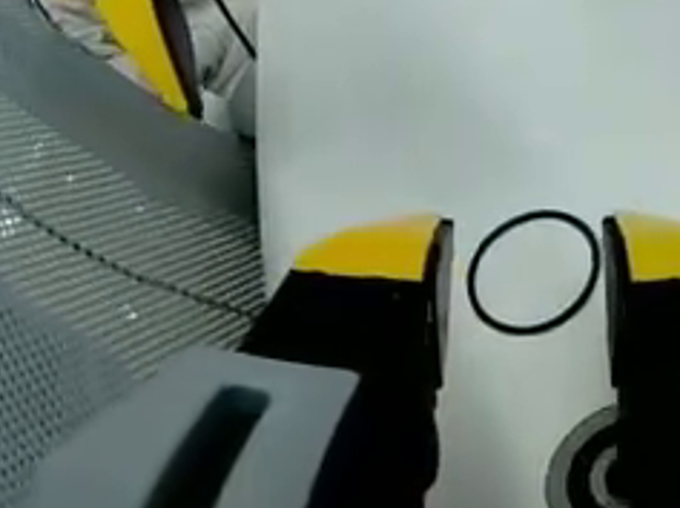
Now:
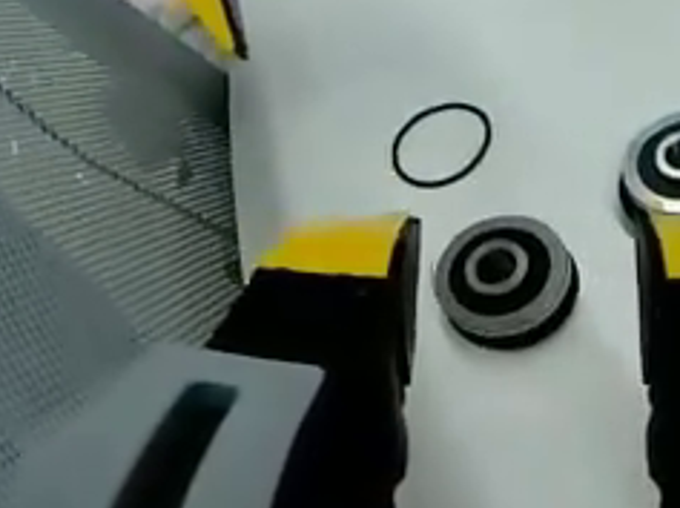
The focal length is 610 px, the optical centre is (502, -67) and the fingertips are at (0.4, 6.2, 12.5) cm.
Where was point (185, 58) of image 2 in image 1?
[191, 131]
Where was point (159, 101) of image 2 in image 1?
[160, 183]
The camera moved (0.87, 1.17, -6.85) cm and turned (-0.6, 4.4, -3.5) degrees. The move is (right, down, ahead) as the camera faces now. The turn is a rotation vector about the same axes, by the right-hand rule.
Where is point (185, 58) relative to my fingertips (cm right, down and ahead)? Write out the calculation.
Match in image 1: (191, 131)
Lens distortion: large, but it mostly cancels out here
Without the rotation = (191, 131) rotated by (0.6, -4.4, 3.5) degrees = (119, 111)
Disparity in x = 119 - 185 = -66 px
Pixels from centre = 119 - 502 = -383 px
Depth = (focal length · move right - pixels from centre · move ahead) / disparity = (610 · 0.87 - (-383) · (-6.85)) / (-66) = (530.7 - 2623.55) / (-66) = -2092.85 / (-66) = 31.7 cm
Right of the camera ≈ -18.6 cm
Down from the camera ≈ 7.3 cm
Offset = (right, down, depth) - fingertips = (-18.6, 7.3, 31.7) - (0.4, 6.2, 12.5) = (-19.0, 1.1, 19.2) cm
Between the fingers? no
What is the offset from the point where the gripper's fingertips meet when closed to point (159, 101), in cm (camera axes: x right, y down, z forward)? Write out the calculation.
Match in image 1: (160, 183)
Lens distortion: too large to triangulate
Depth ≈ 27.7 cm
Right of the camera ≈ -18.2 cm
Down from the camera ≈ 8.9 cm
Offset = (right, down, depth) - fingertips = (-18.2, 8.9, 27.7) - (0.4, 6.2, 12.5) = (-18.6, 2.7, 15.2) cm
Between the fingers? no
